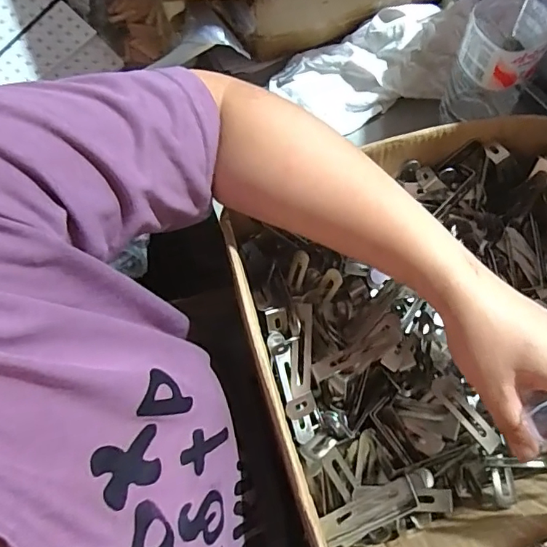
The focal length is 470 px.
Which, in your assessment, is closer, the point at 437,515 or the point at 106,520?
the point at 106,520

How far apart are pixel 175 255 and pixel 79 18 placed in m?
0.488

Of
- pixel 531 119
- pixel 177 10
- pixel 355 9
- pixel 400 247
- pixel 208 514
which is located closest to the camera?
pixel 400 247

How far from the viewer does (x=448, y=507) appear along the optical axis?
347 mm

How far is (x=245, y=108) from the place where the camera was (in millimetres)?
306

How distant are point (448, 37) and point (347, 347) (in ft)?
1.154

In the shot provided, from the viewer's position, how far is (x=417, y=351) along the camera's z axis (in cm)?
38.4

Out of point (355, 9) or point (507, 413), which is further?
point (355, 9)

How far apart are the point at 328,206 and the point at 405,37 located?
30.3cm

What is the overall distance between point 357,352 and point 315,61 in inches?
13.52

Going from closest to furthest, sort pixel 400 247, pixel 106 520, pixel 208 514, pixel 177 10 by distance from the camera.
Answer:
pixel 106 520 → pixel 400 247 → pixel 208 514 → pixel 177 10

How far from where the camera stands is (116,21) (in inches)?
19.11

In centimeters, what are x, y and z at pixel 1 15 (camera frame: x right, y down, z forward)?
(-25.8, -25.1, 46.6)

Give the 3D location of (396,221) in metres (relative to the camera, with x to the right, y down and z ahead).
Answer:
(0.078, -0.033, 0.285)

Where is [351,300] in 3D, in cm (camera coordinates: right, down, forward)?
(6.5, 2.0, 38.2)

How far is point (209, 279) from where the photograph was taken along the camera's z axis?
3.064 ft

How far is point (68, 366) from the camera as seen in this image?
0.235 metres

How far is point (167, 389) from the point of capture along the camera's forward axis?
0.942 ft

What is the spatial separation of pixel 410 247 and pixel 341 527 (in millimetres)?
212

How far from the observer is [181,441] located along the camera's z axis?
0.998ft

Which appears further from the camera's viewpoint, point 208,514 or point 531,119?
point 531,119

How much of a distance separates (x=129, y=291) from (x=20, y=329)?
9.7cm

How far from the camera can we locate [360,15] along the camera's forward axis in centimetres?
50.1
